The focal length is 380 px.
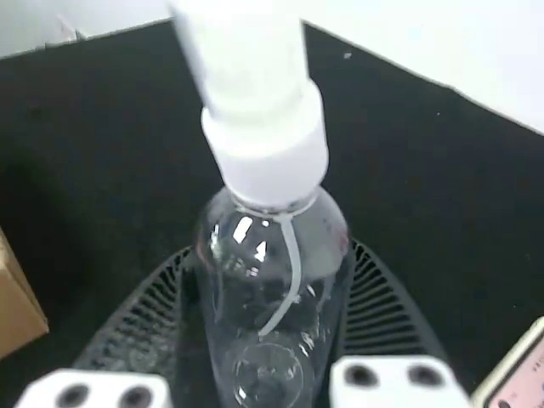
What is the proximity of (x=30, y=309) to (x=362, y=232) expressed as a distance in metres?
0.178

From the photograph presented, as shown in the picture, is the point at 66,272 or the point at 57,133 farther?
the point at 57,133

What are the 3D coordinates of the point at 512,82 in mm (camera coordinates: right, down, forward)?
(216, -103, 342)

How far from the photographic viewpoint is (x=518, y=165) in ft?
0.962

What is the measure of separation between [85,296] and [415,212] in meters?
0.200

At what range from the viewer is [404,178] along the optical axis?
273 millimetres

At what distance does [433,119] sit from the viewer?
1.078 feet

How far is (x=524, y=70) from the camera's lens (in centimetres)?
33.1

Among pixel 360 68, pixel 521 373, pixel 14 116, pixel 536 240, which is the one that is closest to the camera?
pixel 521 373

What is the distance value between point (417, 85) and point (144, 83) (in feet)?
0.833

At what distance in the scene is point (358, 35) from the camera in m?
0.429

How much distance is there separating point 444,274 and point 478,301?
2.1 cm

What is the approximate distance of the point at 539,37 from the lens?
0.312m

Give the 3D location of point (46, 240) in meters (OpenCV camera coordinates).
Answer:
(-0.126, 0.023, 0.221)

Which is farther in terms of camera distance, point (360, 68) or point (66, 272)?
point (360, 68)

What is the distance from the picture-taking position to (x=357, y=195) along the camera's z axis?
0.259 meters

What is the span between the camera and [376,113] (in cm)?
33.1

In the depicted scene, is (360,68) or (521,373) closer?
(521,373)

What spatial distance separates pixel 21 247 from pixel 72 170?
6.6 centimetres

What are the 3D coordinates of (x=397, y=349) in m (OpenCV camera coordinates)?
(0.029, 0.034, 0.087)

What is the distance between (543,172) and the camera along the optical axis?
11.41 inches

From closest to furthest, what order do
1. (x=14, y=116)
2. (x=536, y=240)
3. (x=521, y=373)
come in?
(x=521, y=373)
(x=536, y=240)
(x=14, y=116)
